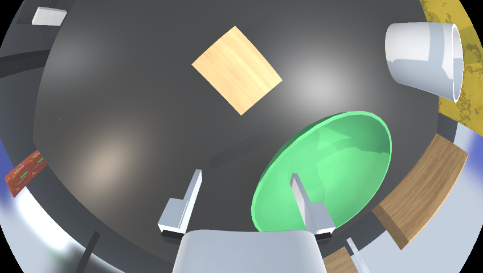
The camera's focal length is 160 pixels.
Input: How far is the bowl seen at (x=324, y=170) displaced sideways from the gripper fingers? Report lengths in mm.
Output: Centering the tool tip on the bowl seen at (x=324, y=170) calls for a sideways translation of 101 millimetres to the right.
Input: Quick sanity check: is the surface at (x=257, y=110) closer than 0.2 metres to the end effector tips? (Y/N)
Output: Y
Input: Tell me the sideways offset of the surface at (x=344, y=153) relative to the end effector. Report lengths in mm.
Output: The left-right offset of the surface at (x=344, y=153) with respect to the end effector is 124 millimetres to the right.
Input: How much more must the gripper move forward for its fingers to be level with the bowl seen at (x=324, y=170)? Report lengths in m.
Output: The approach-axis offset between the TCP and the bowl seen at (x=324, y=170) is 0.019 metres.
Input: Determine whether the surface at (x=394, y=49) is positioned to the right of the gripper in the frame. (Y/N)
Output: Y
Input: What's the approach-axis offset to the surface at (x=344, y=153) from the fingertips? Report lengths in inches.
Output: The surface at (x=344, y=153) lies ahead of the gripper tips, along the gripper axis, by 0.7 inches.
